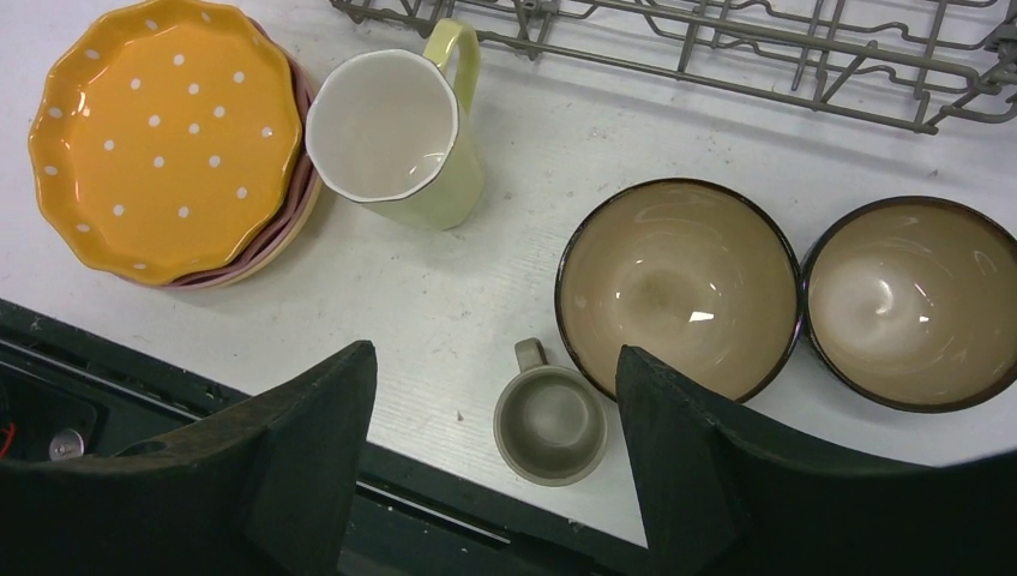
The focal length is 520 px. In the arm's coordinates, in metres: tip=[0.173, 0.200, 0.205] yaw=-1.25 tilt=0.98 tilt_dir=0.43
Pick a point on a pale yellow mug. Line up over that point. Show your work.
Pale yellow mug: pixel (390, 132)
Where the gripper would land: (550, 344)
Gap right in the image ≈ -0.084 m
Gap up in the image ≈ 0.122 m
Image right, in the arm's axes = (cos(yaw), sin(yaw)) = (cos(-1.25), sin(-1.25)) = (0.315, -0.949)
Image up, in the arm's axes = (-sin(yaw), cos(yaw)) = (0.949, 0.315)
Move = gap right * image right + gap up * image up = -0.084 * (0.315, -0.949) + 0.122 * (0.949, 0.315) = (0.089, 0.118) m
Goal = tip + move = (0.173, 0.200) + (0.089, 0.118) = (0.262, 0.318) m
Length of the move = sqrt(0.089^2 + 0.118^2) = 0.148 m
Lined up already (within 0.02 m)? 0.148 >= 0.02, so no
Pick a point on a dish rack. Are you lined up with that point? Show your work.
Dish rack: pixel (891, 72)
Where the gripper would land: (550, 344)
Gap right in the image ≈ 0.220 m
Gap up in the image ≈ 0.170 m
Image right, in the arm's axes = (cos(yaw), sin(yaw)) = (cos(-1.25), sin(-1.25)) = (0.315, -0.949)
Image up, in the arm's axes = (-sin(yaw), cos(yaw)) = (0.949, 0.315)
Move = gap right * image right + gap up * image up = 0.220 * (0.315, -0.949) + 0.170 * (0.949, 0.315) = (0.231, -0.155) m
Goal = tip + move = (0.173, 0.200) + (0.231, -0.155) = (0.404, 0.045) m
Length of the move = sqrt(0.231^2 + (-0.155)^2) = 0.278 m
Lined up (within 0.02 m)? 0.278 >= 0.02, so no
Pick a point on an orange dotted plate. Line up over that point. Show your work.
Orange dotted plate: pixel (163, 138)
Where the gripper would land: (550, 344)
Gap right in the image ≈ -0.262 m
Gap up in the image ≈ 0.142 m
Image right, in the arm's axes = (cos(yaw), sin(yaw)) = (cos(-1.25), sin(-1.25)) = (0.315, -0.949)
Image up, in the arm's axes = (-sin(yaw), cos(yaw)) = (0.949, 0.315)
Move = gap right * image right + gap up * image up = -0.262 * (0.315, -0.949) + 0.142 * (0.949, 0.315) = (0.052, 0.293) m
Goal = tip + move = (0.173, 0.200) + (0.052, 0.293) = (0.225, 0.493) m
Length of the move = sqrt(0.052^2 + 0.293^2) = 0.298 m
Lined up already (within 0.02 m)? 0.298 >= 0.02, so no
